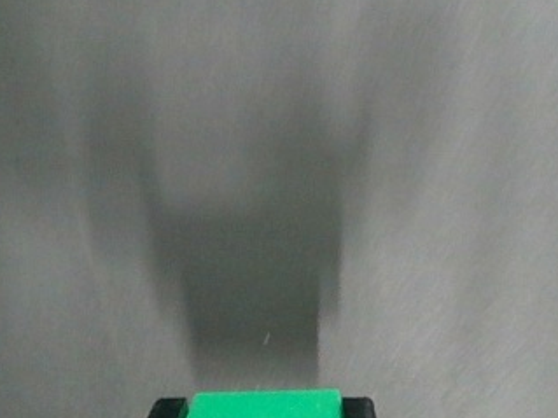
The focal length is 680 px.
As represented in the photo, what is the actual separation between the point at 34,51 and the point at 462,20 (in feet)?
0.353

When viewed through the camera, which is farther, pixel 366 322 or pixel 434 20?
pixel 366 322

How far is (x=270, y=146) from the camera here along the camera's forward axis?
17.6 centimetres

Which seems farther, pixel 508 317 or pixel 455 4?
pixel 508 317

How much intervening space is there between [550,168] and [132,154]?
109 millimetres

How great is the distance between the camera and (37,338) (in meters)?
0.196

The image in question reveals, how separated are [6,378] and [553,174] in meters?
0.164

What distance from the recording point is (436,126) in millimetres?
172

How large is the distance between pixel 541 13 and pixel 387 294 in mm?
83

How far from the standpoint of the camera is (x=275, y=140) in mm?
176

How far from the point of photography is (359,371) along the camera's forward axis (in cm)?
19.2

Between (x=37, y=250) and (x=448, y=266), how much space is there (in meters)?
0.112

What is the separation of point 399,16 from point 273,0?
3.1 cm

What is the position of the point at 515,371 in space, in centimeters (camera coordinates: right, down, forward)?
(6.7, 4.6, 18.9)

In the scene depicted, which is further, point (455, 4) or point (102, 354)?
point (102, 354)

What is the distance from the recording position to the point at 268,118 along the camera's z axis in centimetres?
17.5

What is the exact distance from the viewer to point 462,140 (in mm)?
173

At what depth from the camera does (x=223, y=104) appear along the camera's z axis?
0.572 ft

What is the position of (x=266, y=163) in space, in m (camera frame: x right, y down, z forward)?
(-0.003, -0.012, 0.178)

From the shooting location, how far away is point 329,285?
18.6 centimetres

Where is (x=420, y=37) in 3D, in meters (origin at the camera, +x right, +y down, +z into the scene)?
(0.035, -0.042, 0.166)
